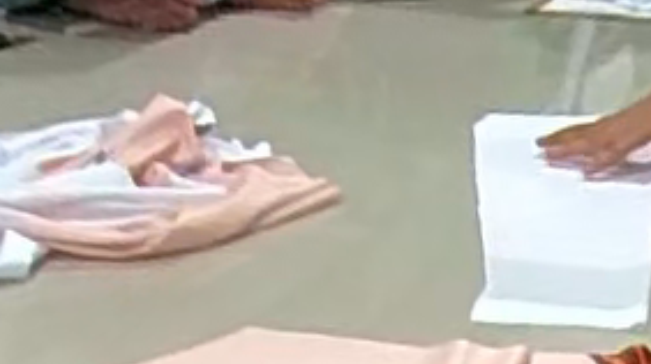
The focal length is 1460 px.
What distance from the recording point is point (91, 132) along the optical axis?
1722mm

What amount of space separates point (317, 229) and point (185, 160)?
0.186 meters

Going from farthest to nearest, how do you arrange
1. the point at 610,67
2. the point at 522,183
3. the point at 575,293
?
the point at 610,67 > the point at 522,183 > the point at 575,293

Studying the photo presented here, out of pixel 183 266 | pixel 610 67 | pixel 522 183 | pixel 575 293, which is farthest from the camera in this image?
pixel 610 67

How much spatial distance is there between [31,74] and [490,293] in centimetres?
155.1

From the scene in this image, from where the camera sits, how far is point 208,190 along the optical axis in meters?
1.484

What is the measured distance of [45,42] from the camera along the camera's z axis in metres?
2.752

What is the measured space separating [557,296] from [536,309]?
0.099ft

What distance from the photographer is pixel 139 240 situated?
1.381 metres

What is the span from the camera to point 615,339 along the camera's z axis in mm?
1138

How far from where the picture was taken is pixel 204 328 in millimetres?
1480

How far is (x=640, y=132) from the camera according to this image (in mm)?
1589

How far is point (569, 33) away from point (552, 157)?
3.859ft

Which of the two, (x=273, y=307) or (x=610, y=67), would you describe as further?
(x=610, y=67)

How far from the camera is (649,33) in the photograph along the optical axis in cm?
277.8

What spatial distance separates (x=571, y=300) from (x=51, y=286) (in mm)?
491

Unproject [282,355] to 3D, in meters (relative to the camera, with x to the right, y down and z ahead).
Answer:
(-0.031, 0.127, 1.067)

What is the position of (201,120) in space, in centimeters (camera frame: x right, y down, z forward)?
(-15.2, -7.5, 184.6)

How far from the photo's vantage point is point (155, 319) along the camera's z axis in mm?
1460

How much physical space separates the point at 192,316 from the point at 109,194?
0.477 ft

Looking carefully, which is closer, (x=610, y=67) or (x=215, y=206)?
(x=215, y=206)

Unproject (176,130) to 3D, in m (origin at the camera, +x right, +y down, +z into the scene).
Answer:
(-0.161, -0.056, 1.625)

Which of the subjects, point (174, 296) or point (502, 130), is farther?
point (502, 130)
